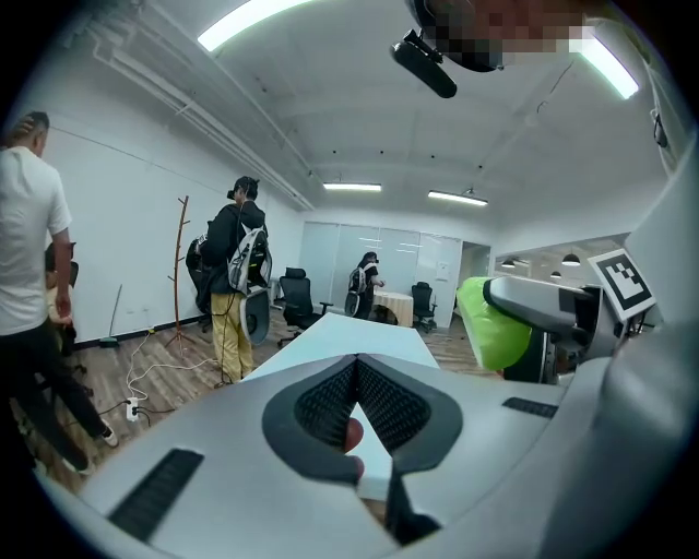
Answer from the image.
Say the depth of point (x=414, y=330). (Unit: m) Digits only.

1.28

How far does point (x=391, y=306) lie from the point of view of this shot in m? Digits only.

3.06

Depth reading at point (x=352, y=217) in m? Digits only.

4.07

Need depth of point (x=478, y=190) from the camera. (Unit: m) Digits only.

3.14

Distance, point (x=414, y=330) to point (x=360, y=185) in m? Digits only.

2.70

